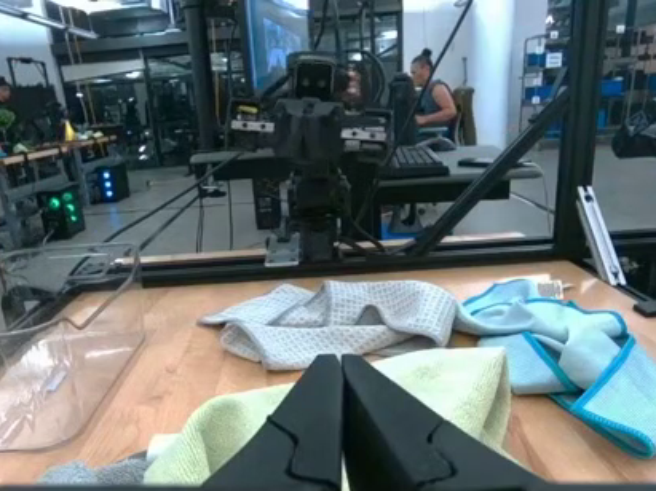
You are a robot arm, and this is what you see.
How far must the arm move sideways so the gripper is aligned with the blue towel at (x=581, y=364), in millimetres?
211 millimetres right, approximately.
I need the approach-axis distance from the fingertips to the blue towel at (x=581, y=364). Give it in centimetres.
The blue towel at (x=581, y=364) is 25.7 centimetres ahead.
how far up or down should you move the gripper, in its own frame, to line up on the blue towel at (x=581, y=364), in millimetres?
Shift 132 millimetres down.
